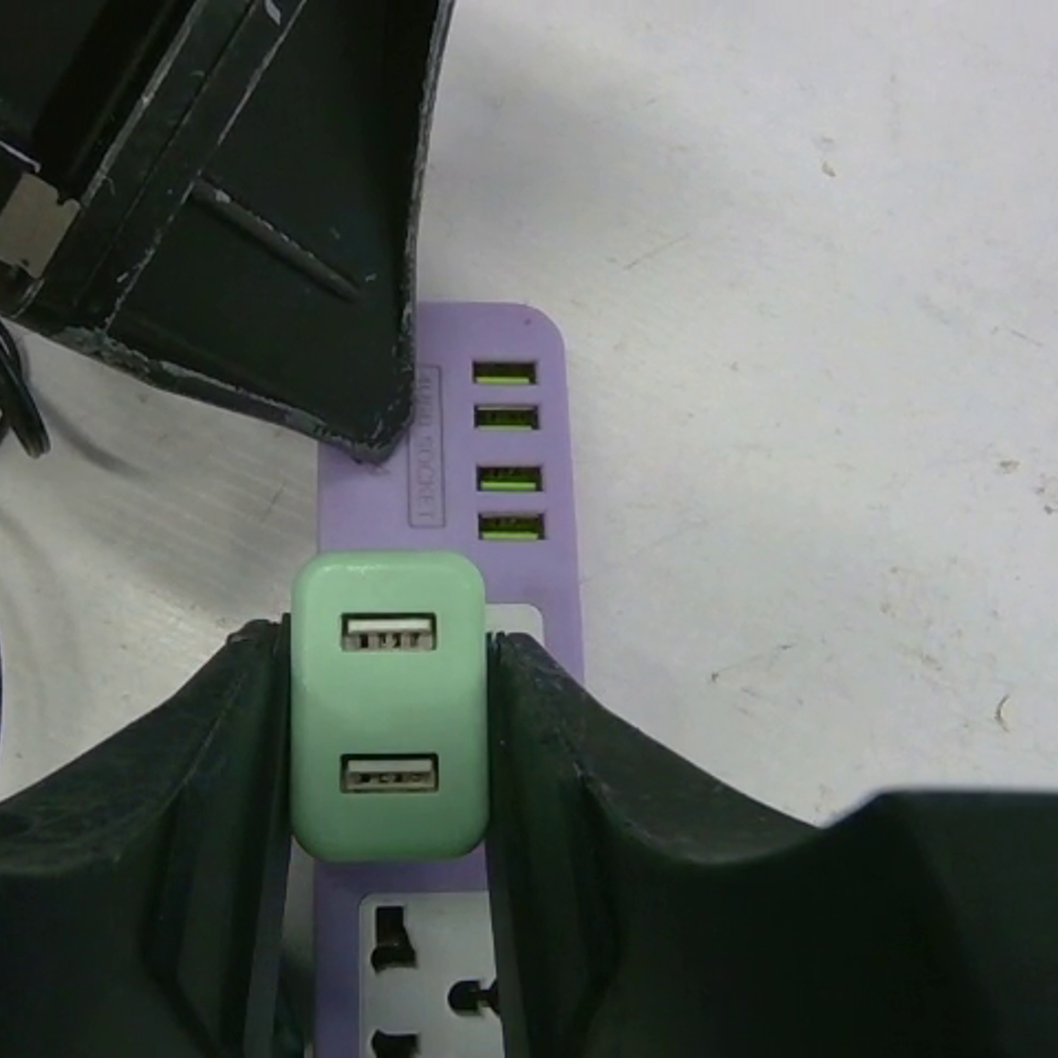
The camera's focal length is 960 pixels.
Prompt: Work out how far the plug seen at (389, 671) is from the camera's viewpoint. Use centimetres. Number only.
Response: 12.2

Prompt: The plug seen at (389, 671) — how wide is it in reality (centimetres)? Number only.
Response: 2.5

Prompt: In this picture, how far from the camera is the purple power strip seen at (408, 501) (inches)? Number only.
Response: 7.0

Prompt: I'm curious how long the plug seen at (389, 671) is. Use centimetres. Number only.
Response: 3.9

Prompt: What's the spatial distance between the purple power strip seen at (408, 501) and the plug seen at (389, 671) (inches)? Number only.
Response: 2.4

